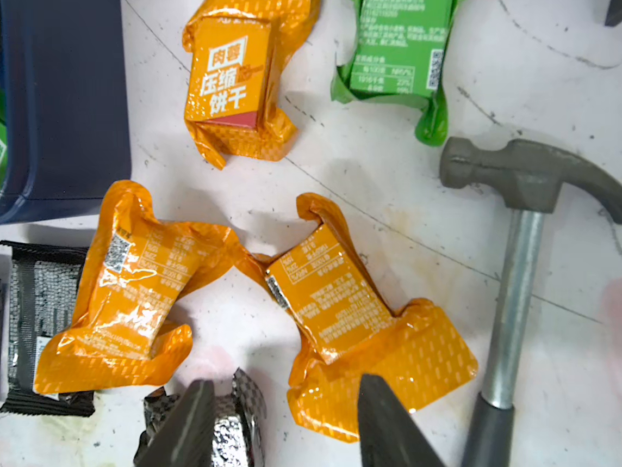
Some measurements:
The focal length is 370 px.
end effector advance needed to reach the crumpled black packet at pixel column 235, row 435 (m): 0.03
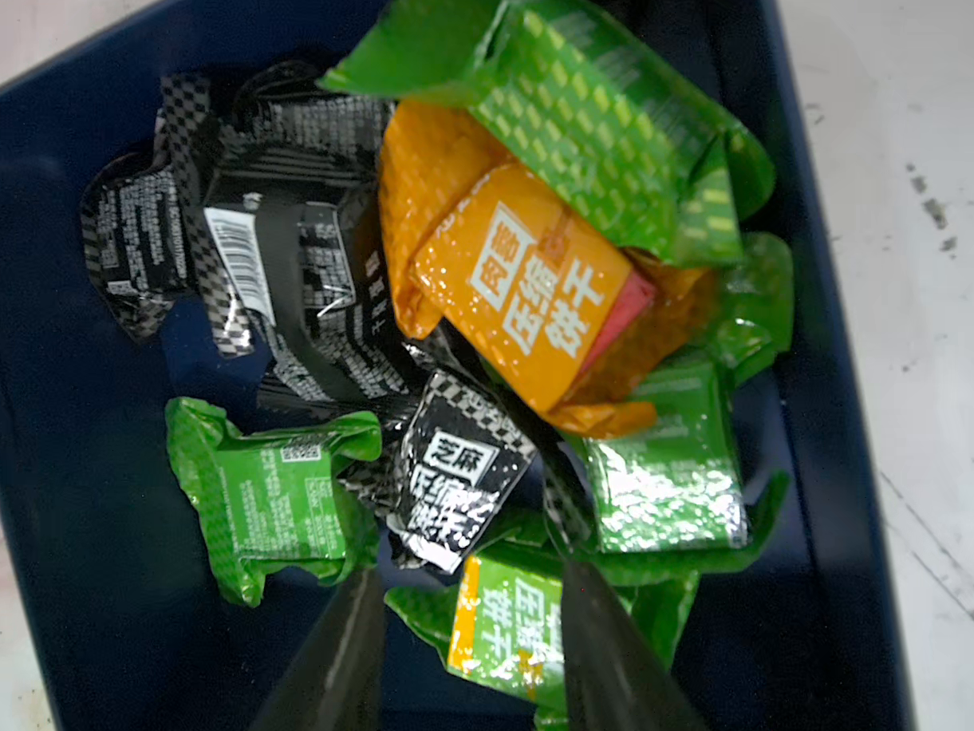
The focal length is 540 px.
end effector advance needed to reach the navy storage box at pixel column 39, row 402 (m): 0.05
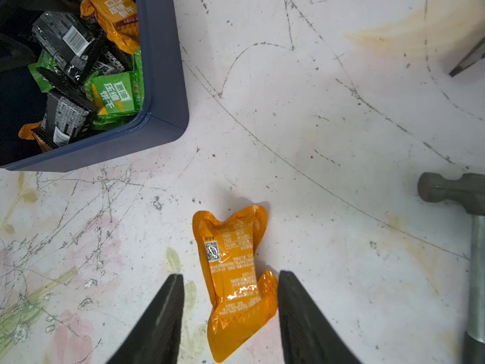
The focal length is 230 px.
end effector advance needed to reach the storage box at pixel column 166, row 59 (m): 0.15
